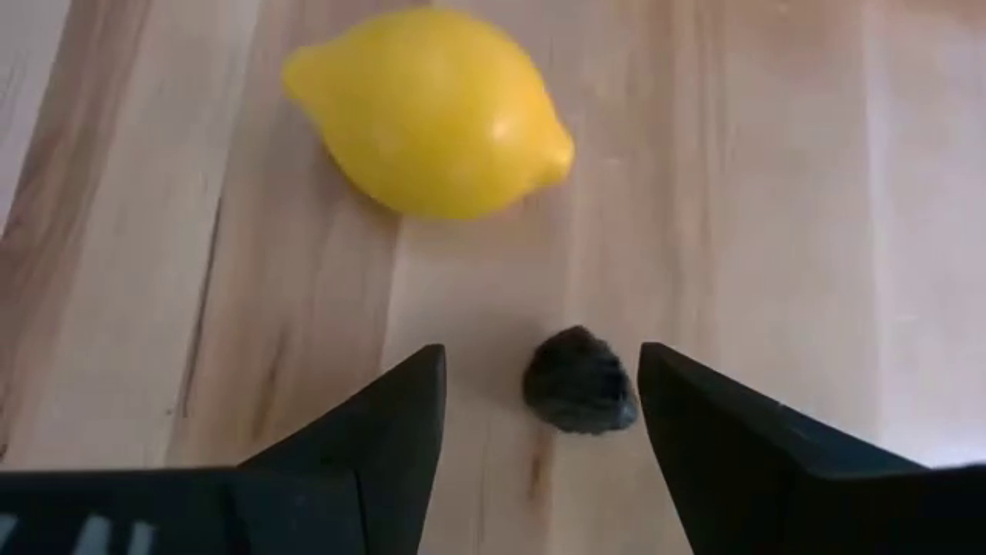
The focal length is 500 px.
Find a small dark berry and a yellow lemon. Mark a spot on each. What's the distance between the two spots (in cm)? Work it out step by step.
Small dark berry: pixel (581, 383), depth ~ 10.7 cm
Yellow lemon: pixel (432, 107), depth ~ 9.4 cm
Difference in the image plane ~ 6.2 cm
Depth difference = 10.7 - 9.4 = 1.3 cm
Total distance = sqrt(difference in the image plane**2 + depth difference**2) = sqrt(6.2**2 + 1.3**2) = 6.3 cm
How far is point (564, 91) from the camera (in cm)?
13.9
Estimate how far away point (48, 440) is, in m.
0.107
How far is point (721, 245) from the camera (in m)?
0.138
